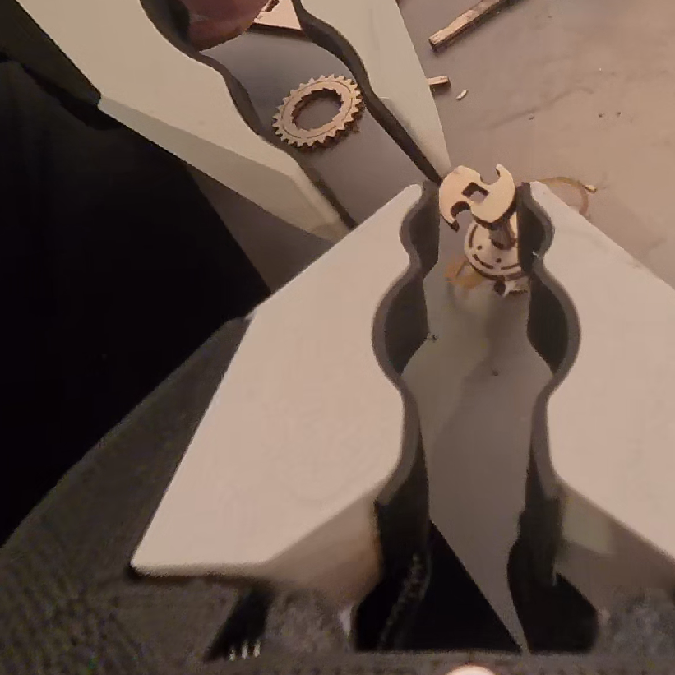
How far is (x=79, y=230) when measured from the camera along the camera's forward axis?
0.271 m

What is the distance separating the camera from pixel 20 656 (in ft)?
0.220

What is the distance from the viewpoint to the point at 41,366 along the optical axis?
0.241m

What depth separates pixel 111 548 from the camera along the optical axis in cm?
7.4

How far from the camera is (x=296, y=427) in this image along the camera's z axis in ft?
0.268

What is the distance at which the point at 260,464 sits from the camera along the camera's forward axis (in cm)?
7.8

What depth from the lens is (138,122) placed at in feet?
0.496

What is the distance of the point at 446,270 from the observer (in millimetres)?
191
